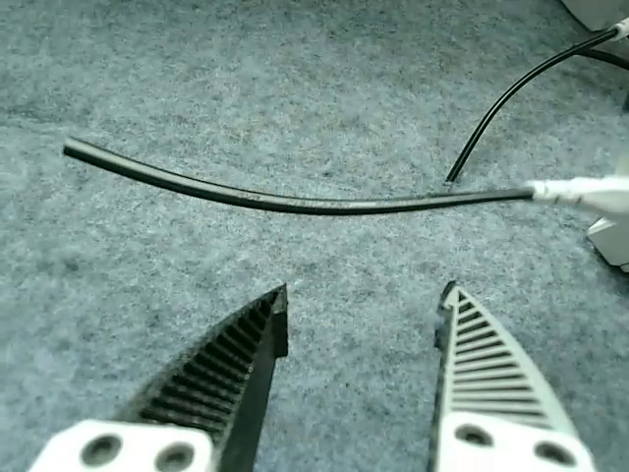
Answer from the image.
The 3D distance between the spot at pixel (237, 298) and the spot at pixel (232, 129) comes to 3.1 inches.
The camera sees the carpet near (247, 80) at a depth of 8.5 inches.
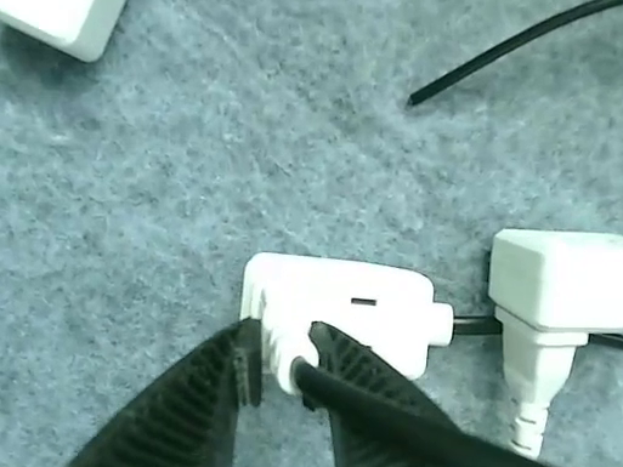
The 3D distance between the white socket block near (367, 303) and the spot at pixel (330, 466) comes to 2.3 inches.
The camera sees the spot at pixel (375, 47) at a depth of 5.8 inches.
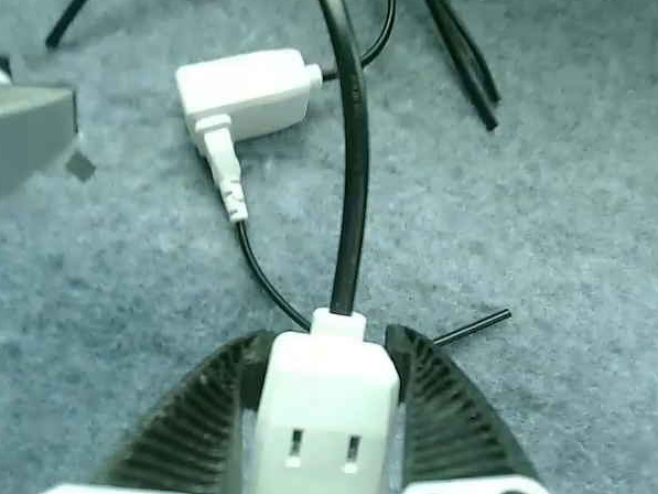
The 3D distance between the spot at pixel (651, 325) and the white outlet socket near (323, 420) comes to 6.8 inches.
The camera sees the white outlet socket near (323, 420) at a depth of 3.9 inches.
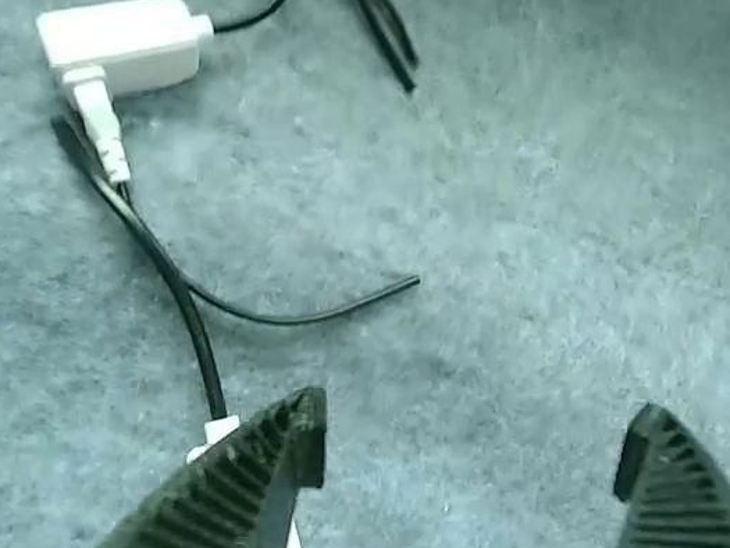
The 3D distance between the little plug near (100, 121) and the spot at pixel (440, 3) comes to 6.0 inches.
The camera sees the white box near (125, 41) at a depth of 8.2 inches.
